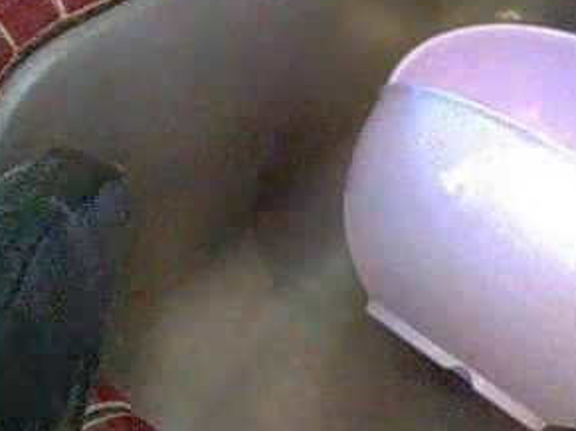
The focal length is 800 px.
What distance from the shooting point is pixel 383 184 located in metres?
0.244

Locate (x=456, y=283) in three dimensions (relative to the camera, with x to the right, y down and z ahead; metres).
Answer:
(0.048, 0.019, 0.227)

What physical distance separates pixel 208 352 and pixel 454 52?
14.3 cm

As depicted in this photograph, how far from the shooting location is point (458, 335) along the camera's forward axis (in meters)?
0.238

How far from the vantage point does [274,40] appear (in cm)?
26.1

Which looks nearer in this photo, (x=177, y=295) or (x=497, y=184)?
(x=497, y=184)

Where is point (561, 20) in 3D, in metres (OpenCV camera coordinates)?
(0.122, -0.087, 0.340)

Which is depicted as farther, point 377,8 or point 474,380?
point 377,8

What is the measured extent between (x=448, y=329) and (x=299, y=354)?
76mm

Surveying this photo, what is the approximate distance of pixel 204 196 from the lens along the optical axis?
26.4 centimetres

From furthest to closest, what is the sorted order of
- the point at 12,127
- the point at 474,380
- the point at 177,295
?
the point at 177,295 → the point at 474,380 → the point at 12,127

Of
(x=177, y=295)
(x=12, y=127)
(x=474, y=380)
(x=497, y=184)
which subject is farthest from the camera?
(x=177, y=295)

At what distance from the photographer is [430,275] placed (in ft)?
0.766

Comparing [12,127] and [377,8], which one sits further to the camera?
[377,8]

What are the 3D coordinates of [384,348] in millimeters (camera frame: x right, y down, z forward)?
(37, 49, 303)

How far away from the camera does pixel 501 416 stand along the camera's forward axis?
28.8cm

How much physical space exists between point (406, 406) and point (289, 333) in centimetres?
5.0

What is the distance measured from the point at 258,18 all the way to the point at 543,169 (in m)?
0.103

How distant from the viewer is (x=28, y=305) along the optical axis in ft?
0.235

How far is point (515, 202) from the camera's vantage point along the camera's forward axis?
0.205 m

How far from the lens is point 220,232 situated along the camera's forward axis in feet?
0.913

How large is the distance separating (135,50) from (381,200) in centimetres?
8.7

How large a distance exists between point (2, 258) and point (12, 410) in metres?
0.013
